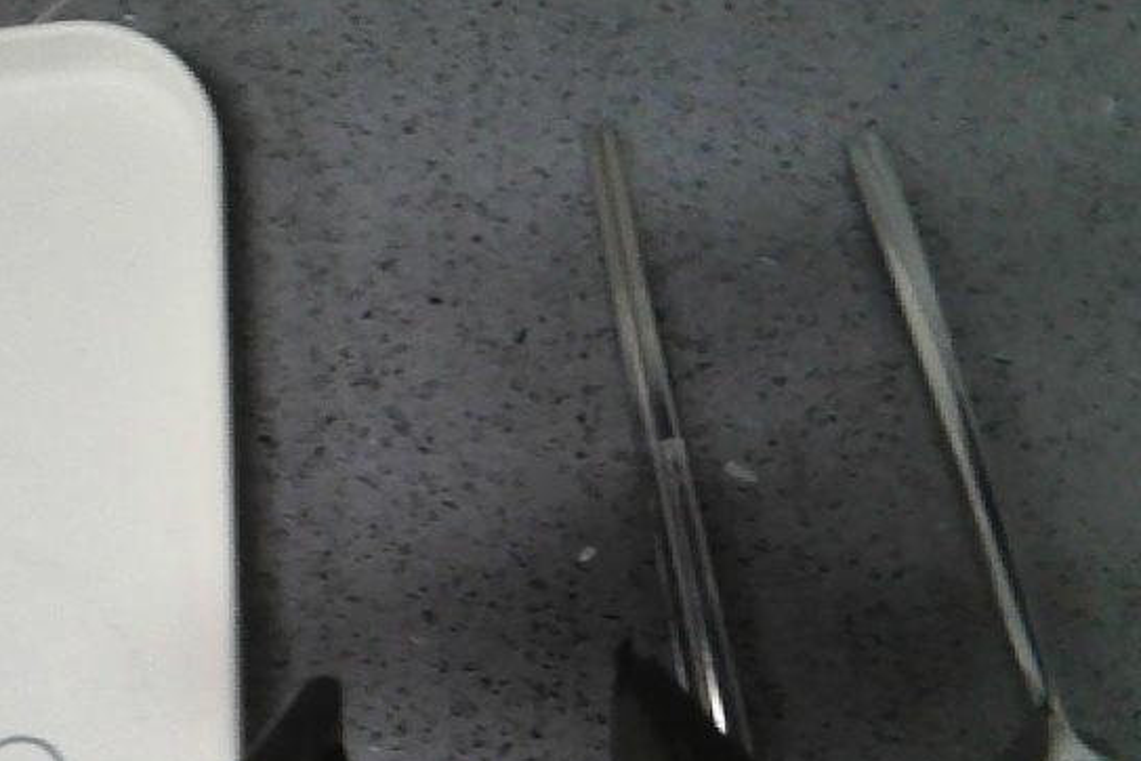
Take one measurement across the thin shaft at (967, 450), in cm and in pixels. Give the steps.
Physical size ≈ 13.1 cm
Edges: (863, 135), (1054, 711)
Apparent size = √((1054 - 863)² + (711 - 135)²) = 607 px
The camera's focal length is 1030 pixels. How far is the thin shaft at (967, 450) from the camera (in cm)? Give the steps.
Distance from the camera = focal length × physical size / apparent size = 1030 × 13.1 / 607 = 22.2 cm
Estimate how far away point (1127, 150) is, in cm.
23.5
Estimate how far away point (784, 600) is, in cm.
22.4
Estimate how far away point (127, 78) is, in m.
0.239
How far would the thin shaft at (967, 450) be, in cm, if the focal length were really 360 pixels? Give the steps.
Distance from the camera = focal length × physical size / apparent size = 360 × 13.1 / 607 = 7.8 cm
